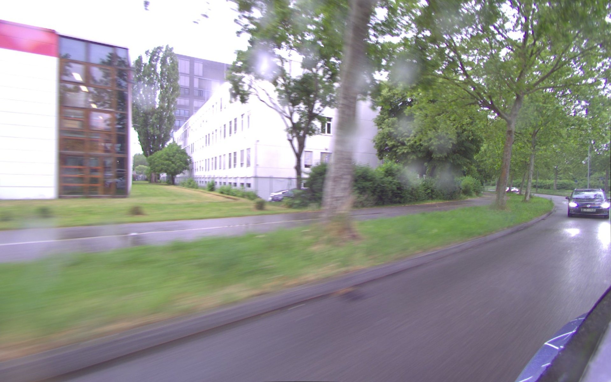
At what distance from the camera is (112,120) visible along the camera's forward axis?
18697mm

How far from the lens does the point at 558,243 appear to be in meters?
8.93

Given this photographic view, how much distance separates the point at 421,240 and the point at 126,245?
22.6ft

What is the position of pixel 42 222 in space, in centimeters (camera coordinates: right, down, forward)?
(-771, 99, 941)

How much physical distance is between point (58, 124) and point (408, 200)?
2310 centimetres

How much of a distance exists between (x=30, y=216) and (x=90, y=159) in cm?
904

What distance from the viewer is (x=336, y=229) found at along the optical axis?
24.4 feet

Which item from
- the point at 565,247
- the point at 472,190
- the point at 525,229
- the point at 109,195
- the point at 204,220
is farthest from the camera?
the point at 472,190

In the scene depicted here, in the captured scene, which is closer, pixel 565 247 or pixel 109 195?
pixel 565 247

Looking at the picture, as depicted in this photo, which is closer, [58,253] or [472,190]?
[58,253]

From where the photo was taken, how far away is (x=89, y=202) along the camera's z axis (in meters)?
15.2

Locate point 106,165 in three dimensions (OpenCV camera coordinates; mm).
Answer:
(-11544, -1227, 18721)

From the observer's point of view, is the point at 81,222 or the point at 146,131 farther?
the point at 146,131

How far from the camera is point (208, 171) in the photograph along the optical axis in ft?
169

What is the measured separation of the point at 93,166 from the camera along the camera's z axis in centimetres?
1839

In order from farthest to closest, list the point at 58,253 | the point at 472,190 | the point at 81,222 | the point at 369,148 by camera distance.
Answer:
the point at 472,190, the point at 369,148, the point at 81,222, the point at 58,253

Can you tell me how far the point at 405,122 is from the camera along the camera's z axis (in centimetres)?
3132

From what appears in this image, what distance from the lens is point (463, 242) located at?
8.28 meters

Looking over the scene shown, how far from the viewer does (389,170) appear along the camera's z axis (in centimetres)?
2283

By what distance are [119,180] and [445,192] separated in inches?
1113

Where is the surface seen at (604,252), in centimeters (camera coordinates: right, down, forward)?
(740, 153, 771)

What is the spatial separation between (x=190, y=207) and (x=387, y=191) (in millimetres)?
12952

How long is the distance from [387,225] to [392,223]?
687 mm
